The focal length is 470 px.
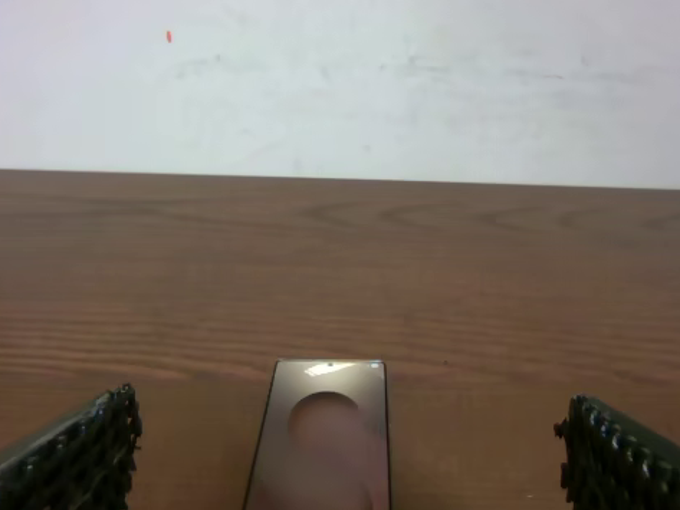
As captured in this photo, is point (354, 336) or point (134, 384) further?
point (354, 336)

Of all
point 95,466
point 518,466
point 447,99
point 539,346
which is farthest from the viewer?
point 447,99

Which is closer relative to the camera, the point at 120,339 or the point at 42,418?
the point at 42,418

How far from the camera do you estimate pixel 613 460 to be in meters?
0.08

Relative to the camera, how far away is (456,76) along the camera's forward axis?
21.53 inches

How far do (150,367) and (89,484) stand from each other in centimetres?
27.2

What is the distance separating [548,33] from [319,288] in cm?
39.7

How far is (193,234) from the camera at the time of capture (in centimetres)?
48.6

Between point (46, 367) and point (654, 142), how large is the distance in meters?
0.70

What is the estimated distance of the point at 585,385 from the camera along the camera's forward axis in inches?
12.60

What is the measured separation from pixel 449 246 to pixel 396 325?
0.14 meters

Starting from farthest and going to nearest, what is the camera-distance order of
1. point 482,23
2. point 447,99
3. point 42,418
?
point 447,99, point 482,23, point 42,418

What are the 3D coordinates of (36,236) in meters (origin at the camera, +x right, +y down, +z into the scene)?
(-0.302, -0.019, 0.477)

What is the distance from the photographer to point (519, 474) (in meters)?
0.26

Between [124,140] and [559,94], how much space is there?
54.0 cm

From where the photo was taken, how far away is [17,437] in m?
0.28

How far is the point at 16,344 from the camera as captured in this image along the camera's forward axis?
1.145 ft

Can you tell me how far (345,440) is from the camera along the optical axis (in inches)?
11.17

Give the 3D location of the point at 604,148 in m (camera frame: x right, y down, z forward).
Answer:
(0.347, -0.140, 0.593)

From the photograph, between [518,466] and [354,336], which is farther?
[354,336]

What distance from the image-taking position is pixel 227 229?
1.639 feet

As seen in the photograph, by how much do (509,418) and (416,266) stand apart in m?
0.18

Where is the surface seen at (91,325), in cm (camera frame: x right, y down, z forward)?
(-19.2, 5.4, 36.9)
